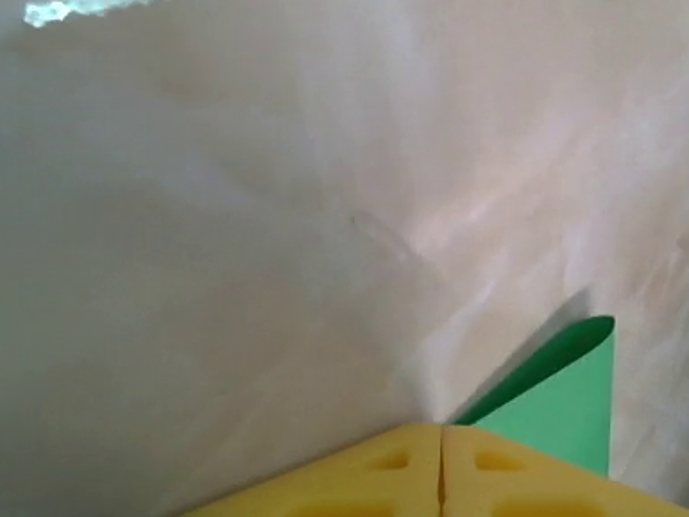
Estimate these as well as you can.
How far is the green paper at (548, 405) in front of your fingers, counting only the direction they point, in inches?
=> 0.7 in
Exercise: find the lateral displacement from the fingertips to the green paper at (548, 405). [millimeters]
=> right by 17 mm
